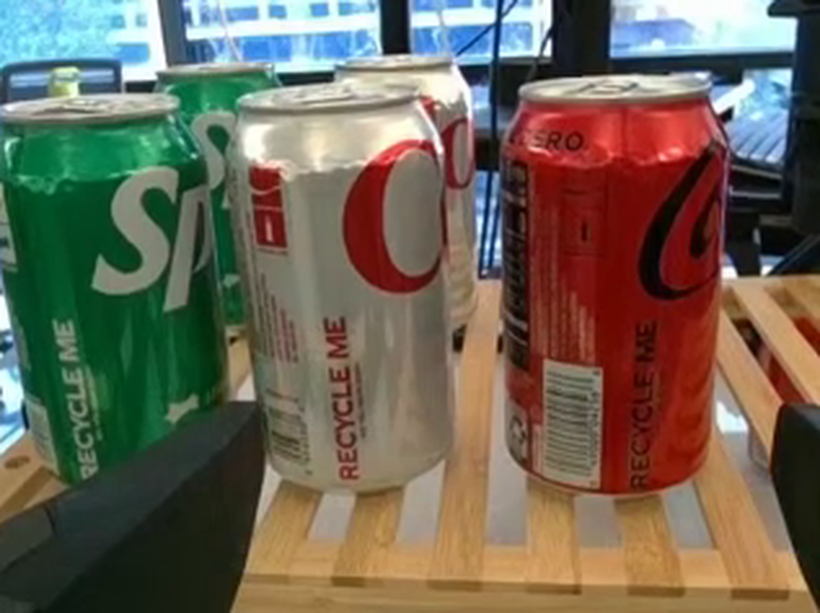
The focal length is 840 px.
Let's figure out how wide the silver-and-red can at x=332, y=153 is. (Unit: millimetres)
I'd put it at 58mm.
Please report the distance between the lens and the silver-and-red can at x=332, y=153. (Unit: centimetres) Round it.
23cm or so.
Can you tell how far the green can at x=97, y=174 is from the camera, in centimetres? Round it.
23cm from the camera.
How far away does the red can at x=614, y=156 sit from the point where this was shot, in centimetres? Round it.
The camera is 22cm from the red can at x=614, y=156.
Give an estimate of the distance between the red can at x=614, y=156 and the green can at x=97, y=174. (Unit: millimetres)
~141mm
